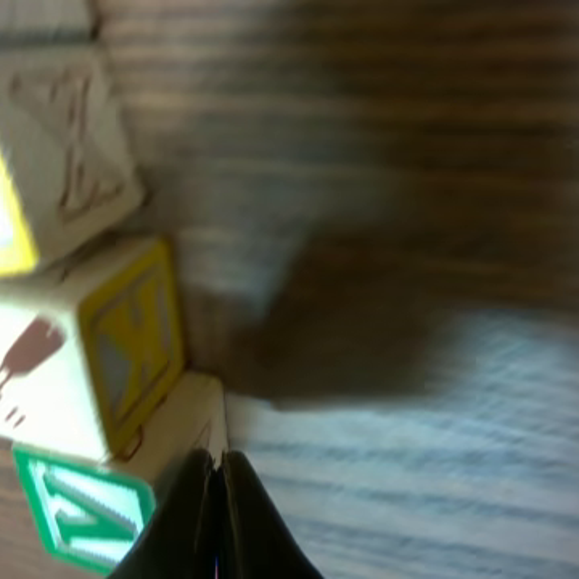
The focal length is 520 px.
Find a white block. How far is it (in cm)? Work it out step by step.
Pixel: (63, 348)
Endpoints: (47, 276), (95, 461)
Size in pixels = √((95 − 47)² + (461 − 276)²) = 191 px
Actual size ≈ 3.2 cm
Depth = focal length × actual size ÷ size in pixels = 520 × 3.2 ÷ 191 = 8.7 cm
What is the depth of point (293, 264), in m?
0.091
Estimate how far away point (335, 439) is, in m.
0.104
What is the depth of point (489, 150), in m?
0.072
